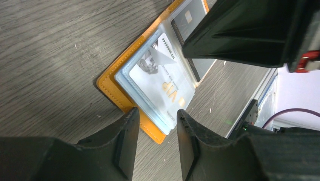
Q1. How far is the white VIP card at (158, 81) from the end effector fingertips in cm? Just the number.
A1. 2.8

